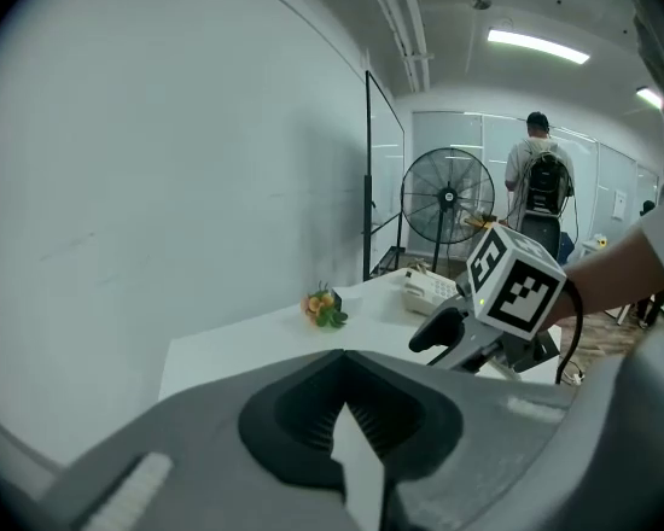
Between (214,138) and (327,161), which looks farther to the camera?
(327,161)

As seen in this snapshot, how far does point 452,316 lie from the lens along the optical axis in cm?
21.0

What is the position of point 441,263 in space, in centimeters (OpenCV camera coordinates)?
(174.7, -2.1, 264.0)

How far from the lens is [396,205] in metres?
1.576

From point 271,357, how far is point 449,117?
3449 millimetres

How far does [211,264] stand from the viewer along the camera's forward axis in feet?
1.862

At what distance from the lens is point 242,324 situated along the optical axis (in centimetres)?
46.0

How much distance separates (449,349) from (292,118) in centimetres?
103.1

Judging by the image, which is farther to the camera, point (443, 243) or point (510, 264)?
point (443, 243)

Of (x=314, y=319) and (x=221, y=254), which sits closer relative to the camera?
(x=314, y=319)

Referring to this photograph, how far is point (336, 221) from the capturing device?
1272 mm

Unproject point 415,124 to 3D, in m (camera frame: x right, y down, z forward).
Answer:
(1.266, -2.163, 2.199)

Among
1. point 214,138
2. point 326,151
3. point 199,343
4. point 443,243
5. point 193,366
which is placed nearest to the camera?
point 193,366

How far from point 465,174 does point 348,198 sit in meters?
0.981

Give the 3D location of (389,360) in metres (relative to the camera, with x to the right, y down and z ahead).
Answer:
(0.031, 0.053, 0.092)

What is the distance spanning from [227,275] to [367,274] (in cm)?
74.5

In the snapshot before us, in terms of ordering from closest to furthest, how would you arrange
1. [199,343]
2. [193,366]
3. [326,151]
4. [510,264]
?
[510,264] → [193,366] → [199,343] → [326,151]

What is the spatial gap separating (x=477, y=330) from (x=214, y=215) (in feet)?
2.324

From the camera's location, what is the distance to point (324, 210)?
1.117 metres

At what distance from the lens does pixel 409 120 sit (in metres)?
2.201

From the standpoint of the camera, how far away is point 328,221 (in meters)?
1.192

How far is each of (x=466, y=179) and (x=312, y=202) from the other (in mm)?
1247

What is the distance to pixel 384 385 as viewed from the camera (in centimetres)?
7.1
